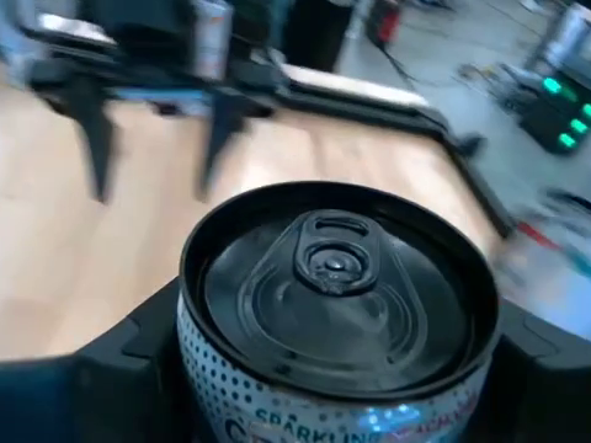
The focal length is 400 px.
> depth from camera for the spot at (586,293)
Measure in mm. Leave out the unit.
197
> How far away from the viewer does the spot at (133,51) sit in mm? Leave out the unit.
272
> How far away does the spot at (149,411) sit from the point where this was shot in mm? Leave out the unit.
66
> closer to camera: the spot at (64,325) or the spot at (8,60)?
spot at (64,325)
